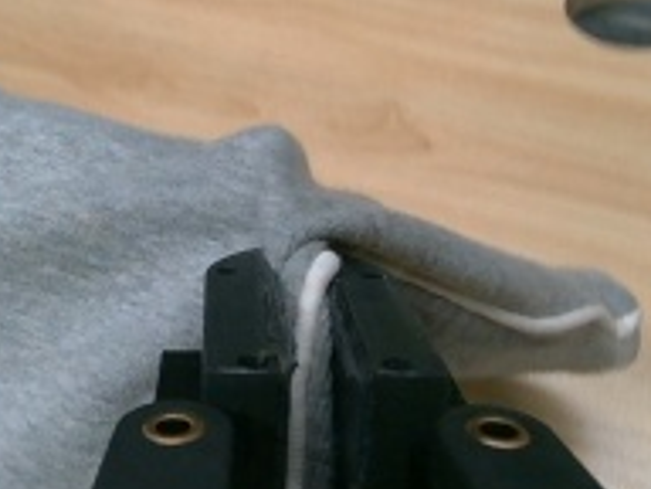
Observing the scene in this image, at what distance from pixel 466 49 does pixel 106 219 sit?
19.2cm

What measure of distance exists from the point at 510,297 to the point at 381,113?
14.6 cm

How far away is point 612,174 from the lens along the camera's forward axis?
0.815 feet

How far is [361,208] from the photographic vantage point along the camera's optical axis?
117 millimetres

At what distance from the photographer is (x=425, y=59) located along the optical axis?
289 millimetres

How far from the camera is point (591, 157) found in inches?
9.96

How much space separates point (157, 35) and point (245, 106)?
0.066 m

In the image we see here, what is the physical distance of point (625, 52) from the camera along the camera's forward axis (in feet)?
0.915

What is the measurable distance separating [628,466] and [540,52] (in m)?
0.155

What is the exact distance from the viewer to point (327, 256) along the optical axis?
0.109 metres

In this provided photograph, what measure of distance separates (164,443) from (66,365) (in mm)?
81

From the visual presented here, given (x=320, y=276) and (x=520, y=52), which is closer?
(x=320, y=276)

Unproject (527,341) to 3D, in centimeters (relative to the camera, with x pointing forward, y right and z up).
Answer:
(15.4, 4.0, -2.0)

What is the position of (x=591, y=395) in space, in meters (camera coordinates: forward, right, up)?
(0.206, 0.071, -0.041)

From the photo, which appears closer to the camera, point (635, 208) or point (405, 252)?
point (405, 252)

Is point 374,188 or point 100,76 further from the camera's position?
point 100,76

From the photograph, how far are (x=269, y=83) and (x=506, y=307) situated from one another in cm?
17.6

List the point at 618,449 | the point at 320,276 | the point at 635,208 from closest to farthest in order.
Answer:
1. the point at 320,276
2. the point at 618,449
3. the point at 635,208

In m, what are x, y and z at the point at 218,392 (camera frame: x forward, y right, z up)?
(0.078, -0.012, -0.016)

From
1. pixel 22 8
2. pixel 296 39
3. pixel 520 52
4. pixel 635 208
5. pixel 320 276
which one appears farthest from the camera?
pixel 22 8

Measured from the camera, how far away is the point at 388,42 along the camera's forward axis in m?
0.298

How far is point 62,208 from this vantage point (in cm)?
14.0

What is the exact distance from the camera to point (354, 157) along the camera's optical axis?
26.5cm
